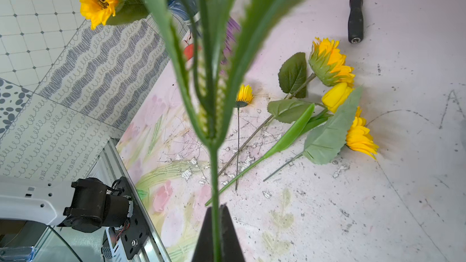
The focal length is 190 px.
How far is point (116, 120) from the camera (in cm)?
70.6
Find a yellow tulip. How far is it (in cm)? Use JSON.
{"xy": [335, 96], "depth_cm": 28.1}
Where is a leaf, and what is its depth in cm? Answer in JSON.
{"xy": [292, 75], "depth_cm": 33.5}
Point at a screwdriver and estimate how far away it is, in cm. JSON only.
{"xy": [356, 2], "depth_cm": 33.6}
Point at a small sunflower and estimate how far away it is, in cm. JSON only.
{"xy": [326, 60], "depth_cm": 28.5}
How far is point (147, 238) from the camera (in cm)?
41.8
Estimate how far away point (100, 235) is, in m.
0.508
